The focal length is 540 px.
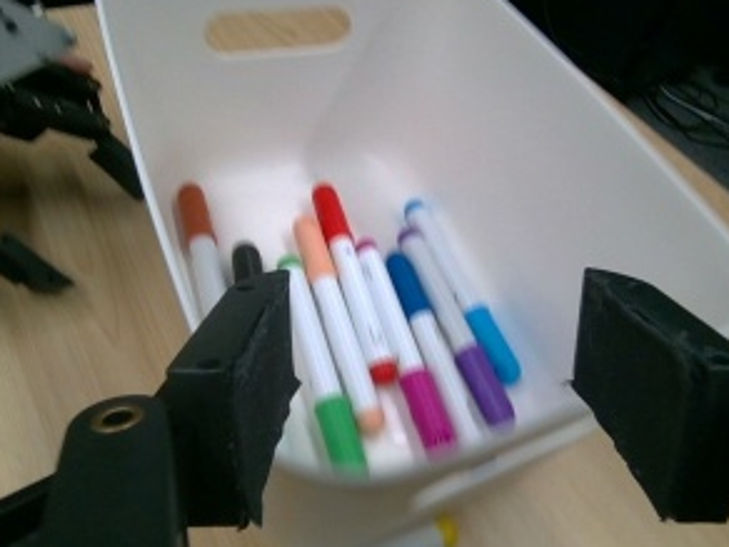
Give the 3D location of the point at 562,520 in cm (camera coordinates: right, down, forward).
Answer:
(9.9, 12.3, 26.5)

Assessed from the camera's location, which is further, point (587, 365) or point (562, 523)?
point (562, 523)

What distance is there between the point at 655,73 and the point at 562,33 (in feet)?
1.15

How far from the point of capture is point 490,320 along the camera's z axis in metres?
0.30

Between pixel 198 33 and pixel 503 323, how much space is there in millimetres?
227

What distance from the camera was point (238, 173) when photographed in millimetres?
354

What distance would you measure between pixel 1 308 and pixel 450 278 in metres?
0.24

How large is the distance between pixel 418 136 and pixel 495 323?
133 millimetres

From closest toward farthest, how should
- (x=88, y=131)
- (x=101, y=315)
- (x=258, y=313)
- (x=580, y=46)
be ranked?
(x=258, y=313)
(x=101, y=315)
(x=88, y=131)
(x=580, y=46)

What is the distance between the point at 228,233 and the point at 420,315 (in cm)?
12.8

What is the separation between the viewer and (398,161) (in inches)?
14.62

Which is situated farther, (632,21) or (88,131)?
(632,21)

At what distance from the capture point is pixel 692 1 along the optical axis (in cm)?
142.0

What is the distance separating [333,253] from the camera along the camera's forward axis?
317 mm

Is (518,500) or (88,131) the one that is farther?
(88,131)

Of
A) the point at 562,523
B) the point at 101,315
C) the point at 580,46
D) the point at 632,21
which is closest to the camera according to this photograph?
the point at 562,523

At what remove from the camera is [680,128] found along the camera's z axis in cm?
169.2

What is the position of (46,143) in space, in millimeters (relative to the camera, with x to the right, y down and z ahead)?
(-207, -85, 361)

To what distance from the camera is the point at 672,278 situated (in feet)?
0.67

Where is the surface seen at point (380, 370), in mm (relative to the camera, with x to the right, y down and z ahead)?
(9, 50, 279)

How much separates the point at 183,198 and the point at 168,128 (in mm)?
40

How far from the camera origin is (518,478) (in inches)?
10.77

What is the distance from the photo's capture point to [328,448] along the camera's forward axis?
0.838 feet
